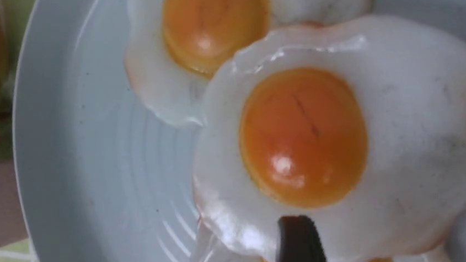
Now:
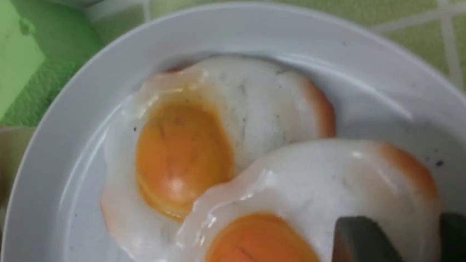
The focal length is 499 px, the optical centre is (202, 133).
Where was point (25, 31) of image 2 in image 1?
out of view
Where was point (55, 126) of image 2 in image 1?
out of view
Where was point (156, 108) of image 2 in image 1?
out of view
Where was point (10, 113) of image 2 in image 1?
out of view
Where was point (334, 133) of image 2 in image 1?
out of view
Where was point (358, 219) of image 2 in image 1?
on the gripper
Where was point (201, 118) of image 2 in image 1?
out of view
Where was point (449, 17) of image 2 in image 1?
out of view
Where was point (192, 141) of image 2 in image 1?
out of view
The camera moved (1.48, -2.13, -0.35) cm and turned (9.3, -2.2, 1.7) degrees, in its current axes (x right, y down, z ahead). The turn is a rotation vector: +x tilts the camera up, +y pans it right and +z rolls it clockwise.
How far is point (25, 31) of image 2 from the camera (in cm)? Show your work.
Same point in image 1: out of view, so can't triangulate
Estimated depth ≈ 17.0 cm
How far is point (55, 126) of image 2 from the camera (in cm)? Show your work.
Same point in image 1: out of view, so can't triangulate
Estimated depth ≈ 18.4 cm
